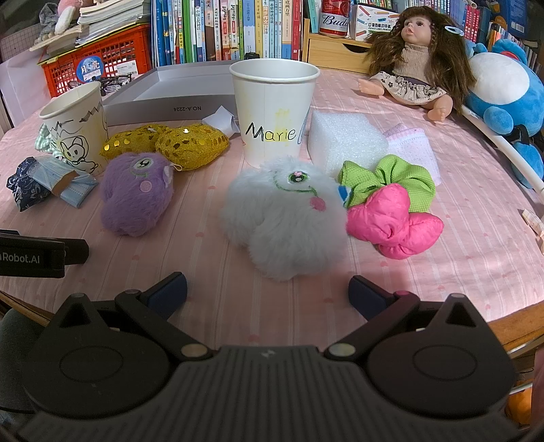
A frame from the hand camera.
- Not the pixel distance, the real one: how far is the spot at (x=399, y=158) from the spot at (x=281, y=288)? Reply in plain English.
- The distance from the spot at (x=399, y=158) to the spot at (x=281, y=288) is 13.6 centimetres.
- Tell me the distance from the viewpoint to the spot at (x=206, y=390). Reply in plain English.
- The camera is separated from the spot at (x=206, y=390) by 4.2 centimetres.
- Need depth of the spot at (x=68, y=240) from the camera. Reply in plain English.
- From the lens, the spot at (x=68, y=240) is about 13.5 centimetres away.
- how far away is the spot at (x=142, y=310) from the camera in this shot
Reply in plain English.
- Measured from the camera, the spot at (x=142, y=310) is 7.2 centimetres away.
- Tell me the distance from the camera to the spot at (x=183, y=234). Reply in plain English.
- The picture puts the spot at (x=183, y=234) at a depth of 17.8 centimetres.
- what is distance of the spot at (x=94, y=193) to the camera
Reply in plain English.
- The spot at (x=94, y=193) is at a depth of 20.8 centimetres.
- Measure the spot at (x=206, y=390) to the spot at (x=183, y=234), straight line. Reply in plain English.
- The estimated distance from the spot at (x=183, y=234) to the spot at (x=206, y=390) is 14.7 centimetres.
